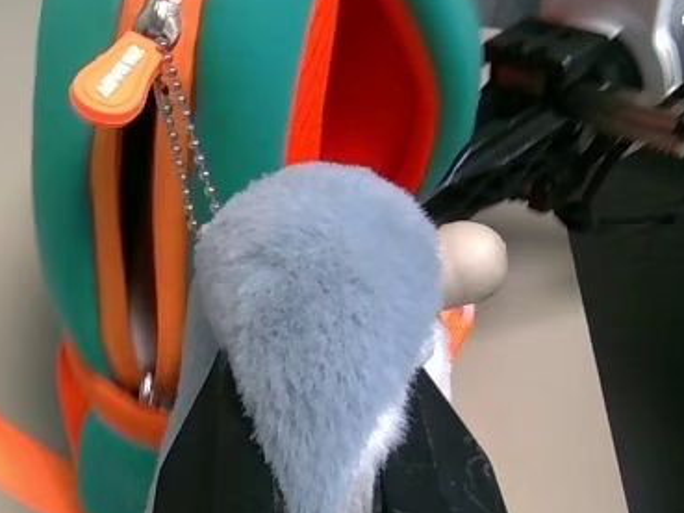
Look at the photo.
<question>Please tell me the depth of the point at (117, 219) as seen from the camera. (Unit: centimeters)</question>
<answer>Roughly 19.4 cm.</answer>
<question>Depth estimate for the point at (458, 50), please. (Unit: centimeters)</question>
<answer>Roughly 21.8 cm.</answer>
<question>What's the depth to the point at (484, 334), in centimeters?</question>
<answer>Roughly 42.9 cm.</answer>
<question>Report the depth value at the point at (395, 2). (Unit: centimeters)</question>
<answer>Roughly 20.5 cm.</answer>
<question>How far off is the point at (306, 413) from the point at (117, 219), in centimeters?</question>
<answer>Roughly 12.1 cm.</answer>
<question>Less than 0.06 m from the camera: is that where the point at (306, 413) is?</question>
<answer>No.</answer>
